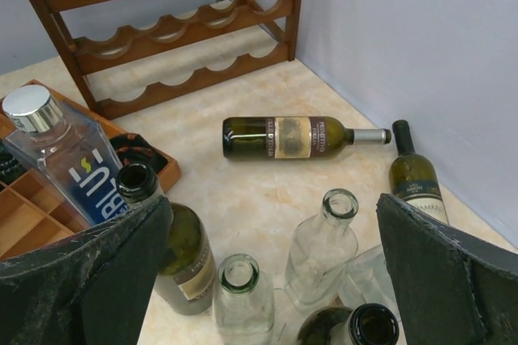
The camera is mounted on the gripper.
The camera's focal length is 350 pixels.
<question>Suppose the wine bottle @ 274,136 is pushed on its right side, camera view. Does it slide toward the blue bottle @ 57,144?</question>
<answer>Yes</answer>
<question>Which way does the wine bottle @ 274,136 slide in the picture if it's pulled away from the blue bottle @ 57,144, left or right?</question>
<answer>Right</answer>
